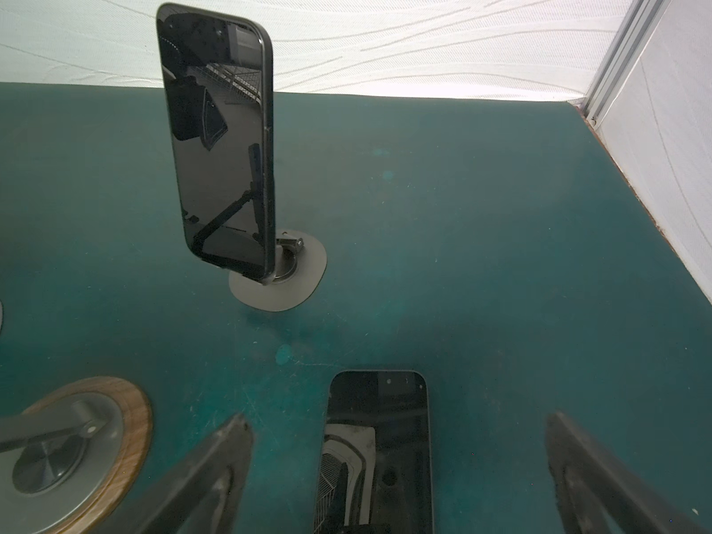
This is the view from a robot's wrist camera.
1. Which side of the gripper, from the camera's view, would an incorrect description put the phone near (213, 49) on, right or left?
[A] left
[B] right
B
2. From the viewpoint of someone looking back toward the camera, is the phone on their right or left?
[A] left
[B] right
B
